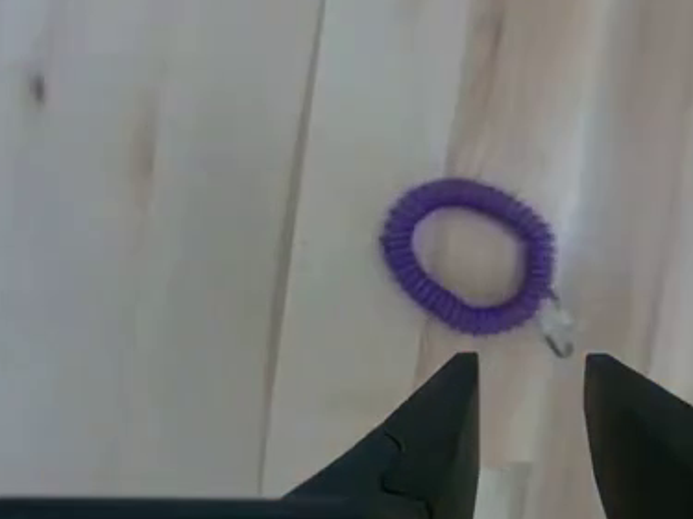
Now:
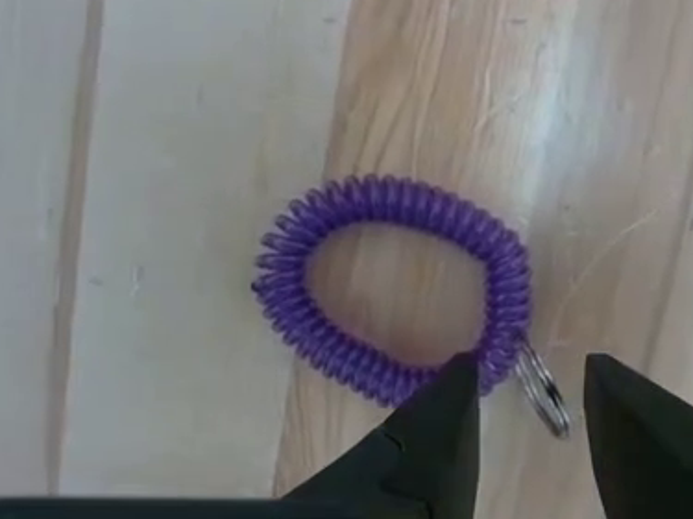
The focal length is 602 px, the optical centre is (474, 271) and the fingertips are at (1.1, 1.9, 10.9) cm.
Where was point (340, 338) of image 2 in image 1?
[433, 288]
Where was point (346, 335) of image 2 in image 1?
[437, 285]
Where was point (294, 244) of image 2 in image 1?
[404, 223]
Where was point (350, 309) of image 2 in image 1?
[442, 264]
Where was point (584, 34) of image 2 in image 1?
[597, 100]
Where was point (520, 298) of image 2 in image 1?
[545, 264]
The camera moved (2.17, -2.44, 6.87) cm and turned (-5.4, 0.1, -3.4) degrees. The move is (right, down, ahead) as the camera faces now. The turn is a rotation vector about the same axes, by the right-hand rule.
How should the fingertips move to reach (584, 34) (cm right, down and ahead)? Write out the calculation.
In image 1: (597, 100)
Lens distortion: small
With the camera's turn undone = (597, 100) rotated by (5.4, -0.1, 3.4) degrees = (612, 45)
Shift in x = 612 − 584 = 28 px
Pixels from centre = 612 − 474 = 138 px
Depth = (focal length × move right − pixels from centre × move ahead) ÷ shift = (602 × 2.17 − 138 × 6.87) ÷ 28 = (1306.34 − 948.06) ÷ 28 = 358.28 ÷ 28 = 12.8 cm
Right of the camera = (x − centre x) × depth ÷ focal length = (584 − 474) × 12.8 ÷ 602 = 2.3 cm
Down from the camera = (y − centre y) × depth ÷ focal length = (34 − 271) × 12.8 ÷ 602 = -5.0 cm
Offset = (right, down, depth) − fingertips = (2.3, -5.0, 12.8) − (1.1, 1.9, 10.9) = (1.2, -6.9, 1.9) cm
Would closing now pinch that exact spot? no
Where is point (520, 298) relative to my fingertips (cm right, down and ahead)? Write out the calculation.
In image 1: (545, 264)
Lens distortion: small
With the camera's turn undone = (545, 264) rotated by (5.4, -0.1, 3.4) degrees = (546, 211)
Shift in y = 211 − 298 = -87 px
Pixels from centre = 211 − 271 = -60 px
Depth = (focal length × move down − pixels from centre × move ahead) ÷ shift = (602 × (-2.44) − (-60) × 6.87) ÷ (-87) = (-1468.88 − (-412.2)) ÷ (-87) = -1056.68 ÷ (-87) = 12.1 cm
Right of the camera = (x − centre x) × depth ÷ focal length = (520 − 474) × 12.1 ÷ 602 = 0.9 cm
Down from the camera = (y − centre y) × depth ÷ focal length = (298 − 271) × 12.1 ÷ 602 = 0.5 cm
Offset = (right, down, depth) − fingertips = (0.9, 0.5, 12.1) − (1.1, 1.9, 10.9) = (-0.2, -1.4, 1.2) cm
Would closing now pinch that exact spot? no
